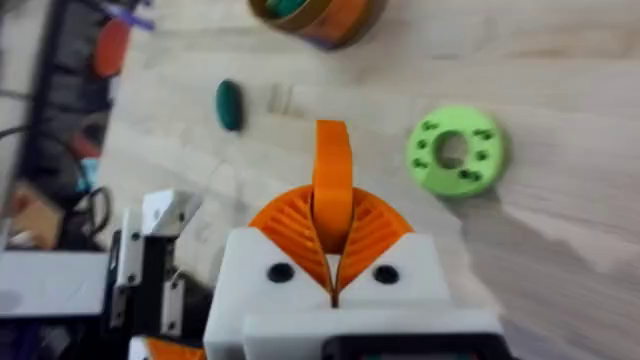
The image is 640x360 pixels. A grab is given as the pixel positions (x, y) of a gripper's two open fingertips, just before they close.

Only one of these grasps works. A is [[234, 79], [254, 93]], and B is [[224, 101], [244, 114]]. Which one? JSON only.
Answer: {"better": "B", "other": "slips"}

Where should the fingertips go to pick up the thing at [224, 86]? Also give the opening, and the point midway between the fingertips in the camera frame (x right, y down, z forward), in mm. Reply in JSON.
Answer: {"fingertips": [[224, 135], [247, 121]], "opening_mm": 54, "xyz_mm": [-136, -70, 558]}

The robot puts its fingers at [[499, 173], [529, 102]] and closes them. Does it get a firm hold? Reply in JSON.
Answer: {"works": false, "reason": "finger_hits_object"}

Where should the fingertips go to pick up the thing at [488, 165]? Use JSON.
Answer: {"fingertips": [[406, 165], [451, 155]]}

